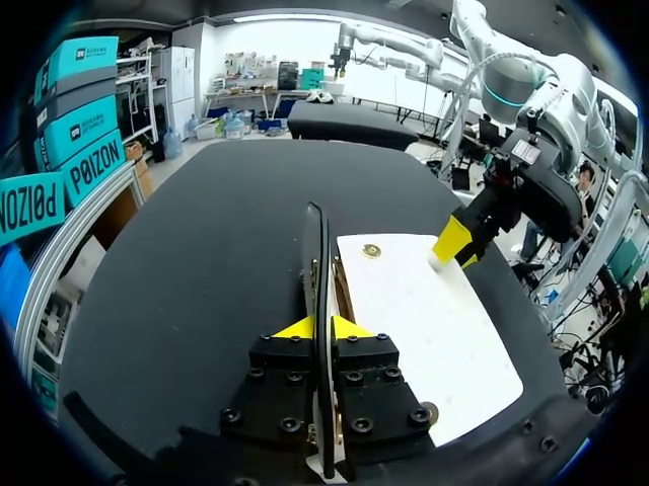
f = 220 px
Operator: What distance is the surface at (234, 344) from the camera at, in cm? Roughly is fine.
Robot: 17 cm
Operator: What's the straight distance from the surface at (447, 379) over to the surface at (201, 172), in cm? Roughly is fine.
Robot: 57 cm
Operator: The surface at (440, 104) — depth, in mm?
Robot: 3498 mm
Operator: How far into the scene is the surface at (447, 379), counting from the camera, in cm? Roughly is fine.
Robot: 11 cm
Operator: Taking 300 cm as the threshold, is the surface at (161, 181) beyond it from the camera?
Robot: no
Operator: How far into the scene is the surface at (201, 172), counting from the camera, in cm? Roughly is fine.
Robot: 44 cm
